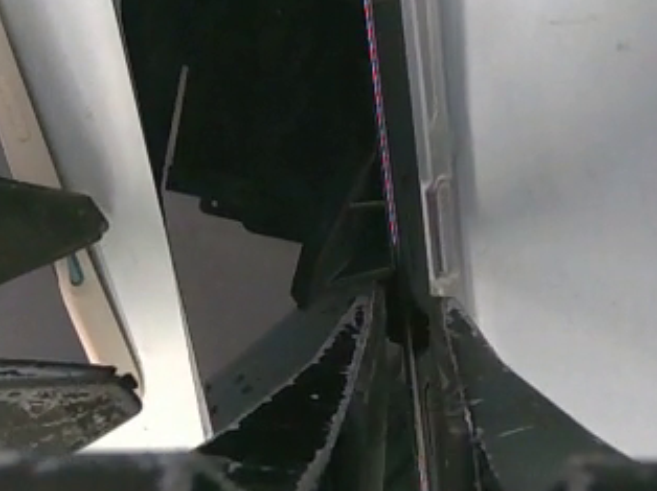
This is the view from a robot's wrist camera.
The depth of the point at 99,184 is 8.9 inches.
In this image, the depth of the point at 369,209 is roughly 5.7 inches.
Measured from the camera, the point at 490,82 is 5.6 inches away.
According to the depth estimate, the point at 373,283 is 5.9 inches from the camera.
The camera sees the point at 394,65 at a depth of 5.2 inches.
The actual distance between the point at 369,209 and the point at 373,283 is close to 0.6 inches.
